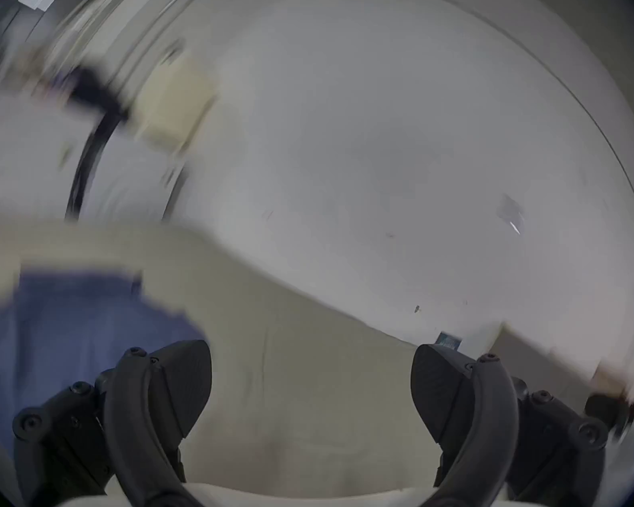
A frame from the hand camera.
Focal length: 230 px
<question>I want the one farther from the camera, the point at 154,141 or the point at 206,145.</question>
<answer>the point at 206,145</answer>
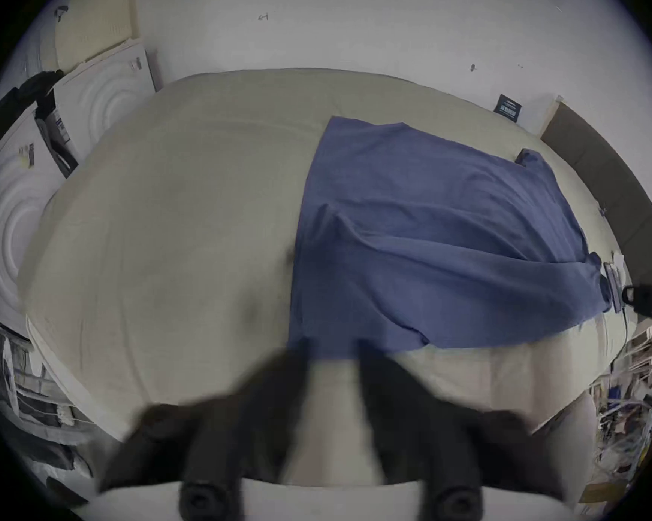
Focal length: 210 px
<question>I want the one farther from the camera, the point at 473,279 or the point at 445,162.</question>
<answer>the point at 445,162</answer>
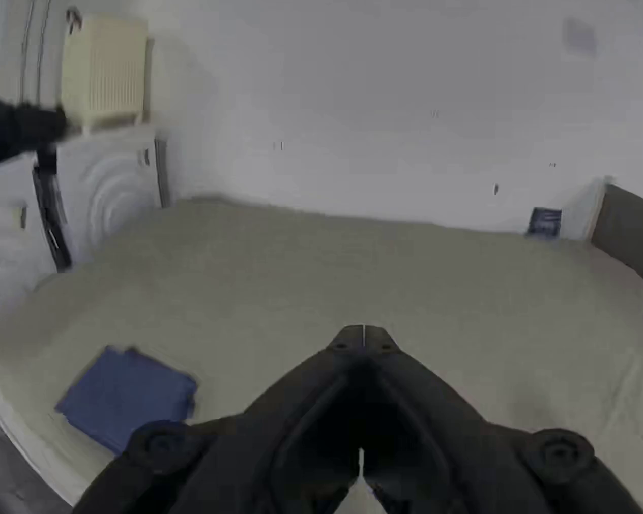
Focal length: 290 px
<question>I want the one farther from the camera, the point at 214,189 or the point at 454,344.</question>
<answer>the point at 214,189</answer>
